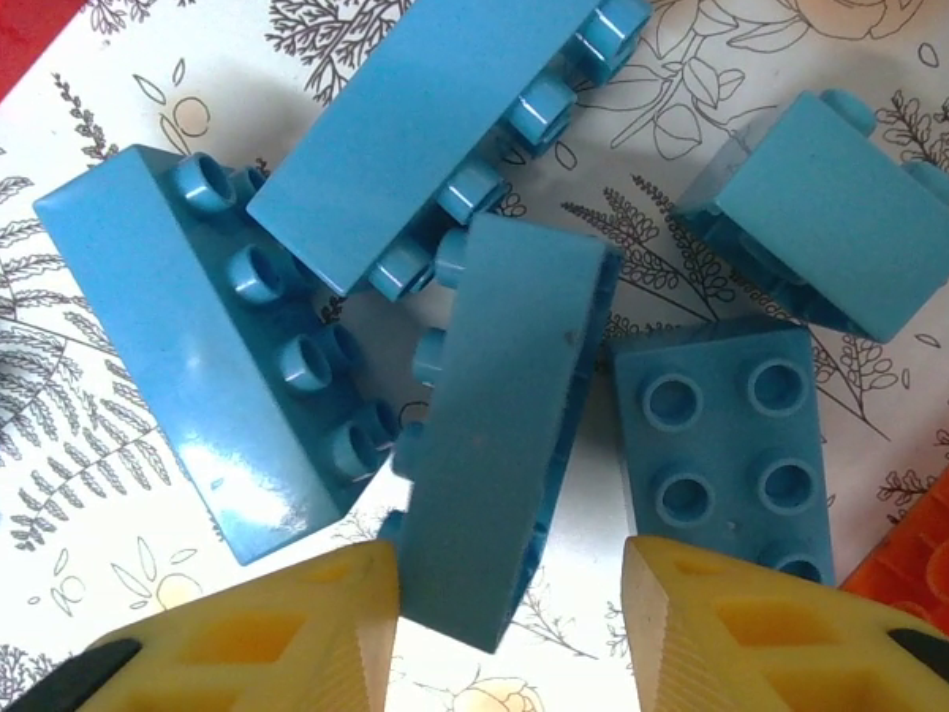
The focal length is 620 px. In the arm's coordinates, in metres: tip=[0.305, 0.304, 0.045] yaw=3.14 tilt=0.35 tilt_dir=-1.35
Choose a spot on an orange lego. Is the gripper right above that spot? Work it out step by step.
Orange lego: pixel (935, 568)
Going straight down, the gripper lands at: (510, 567)
Gap right in the picture ≈ 0.074 m
Gap up in the picture ≈ -0.010 m
Picture right, in the arm's axes = (cos(yaw), sin(yaw)) = (cos(3.14), sin(3.14)) = (-1.000, 0.002)
Picture up, in the arm's axes = (-sin(yaw), cos(yaw)) = (-0.002, -1.000)
Move = gap right × picture right + gap up × picture up = 0.074 × (-1.000, 0.002) + (-0.010) × (-0.002, -1.000) = (-0.074, 0.010) m
Goal = tip + move = (0.305, 0.304) + (-0.074, 0.010) = (0.231, 0.314) m
Distance to move = √((-0.074)² + 0.010²) = 0.075 m
Lined up (within 0.02 m)? 0.075 ≥ 0.02, so no
